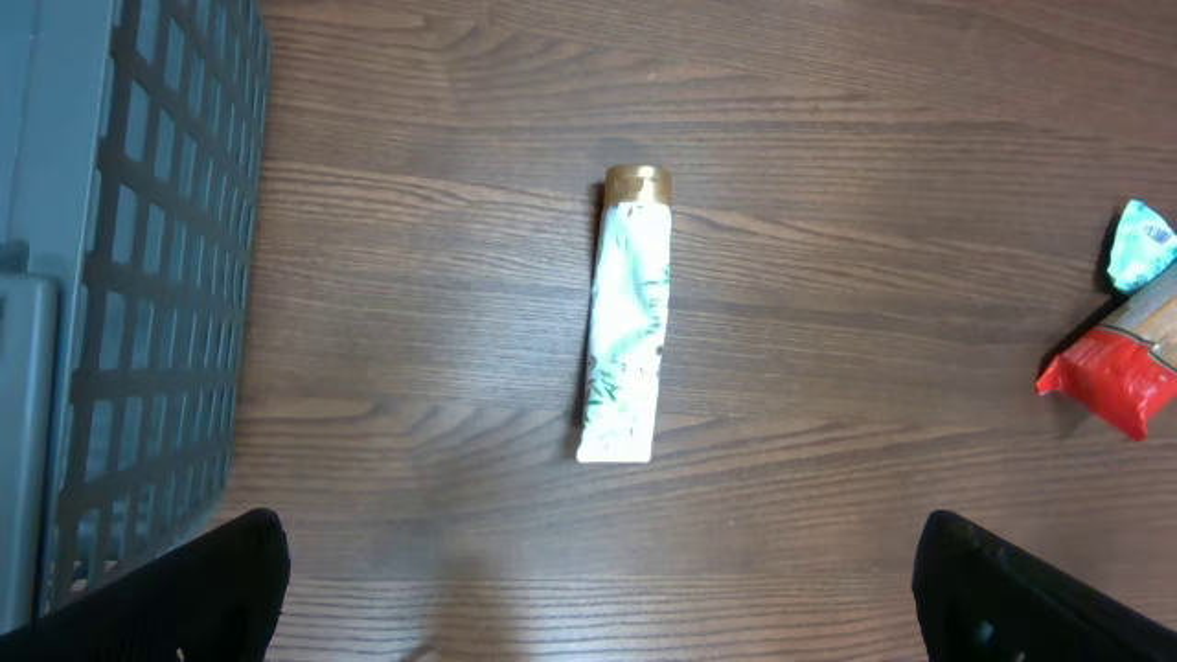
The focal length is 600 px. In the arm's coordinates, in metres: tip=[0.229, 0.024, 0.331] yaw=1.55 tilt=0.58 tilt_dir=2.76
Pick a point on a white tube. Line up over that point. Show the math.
White tube: at (631, 278)
Spot straight below the gripper: (480, 418)
Offset right in the image: about 0.100 m
Offset up in the image: about 0.099 m
Image right, in the arm's axes = (cos(yaw), sin(yaw)) = (cos(1.55), sin(1.55)) = (0.021, 1.000)
Image up, in the arm's axes = (-sin(yaw), cos(yaw)) = (-1.000, 0.021)
Move = offset right * image right + offset up * image up = 0.100 * (0.021, 1.000) + 0.099 * (-1.000, 0.021) = (-0.097, 0.102) m
Target = tip + move = (0.229, 0.024) + (-0.097, 0.102) = (0.132, 0.126) m
Distance to move = sqrt((-0.097)^2 + 0.102^2) = 0.141 m
Lined up before moving (within 0.02 m)? 0.141 >= 0.02, so no
